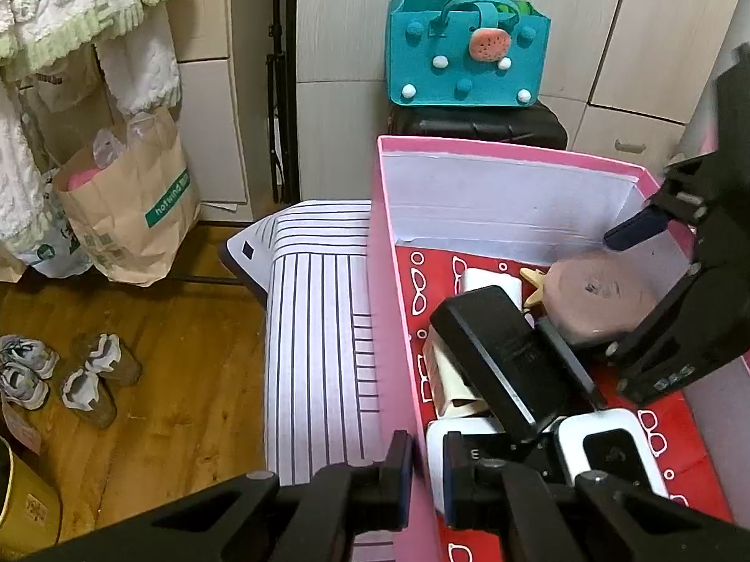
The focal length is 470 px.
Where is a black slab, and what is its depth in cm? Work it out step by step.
Position in the image: (500, 361)
Edges: (457, 294), (553, 420)
Size in pixels = √((553 − 457)² + (420 − 294)²) = 158 px
Real size ≈ 9.3 cm
Distance = focal length × real size / size in pixels = 470 × 9.3 / 158 = 27.7 cm
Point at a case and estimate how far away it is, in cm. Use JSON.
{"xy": [599, 305], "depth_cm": 29.5}
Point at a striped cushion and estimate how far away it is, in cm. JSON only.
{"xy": [320, 324], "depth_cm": 31.9}
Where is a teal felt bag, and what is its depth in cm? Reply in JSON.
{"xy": [469, 51], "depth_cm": 72.0}
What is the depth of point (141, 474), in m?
0.851
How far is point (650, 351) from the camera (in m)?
0.201
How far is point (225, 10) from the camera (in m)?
0.815
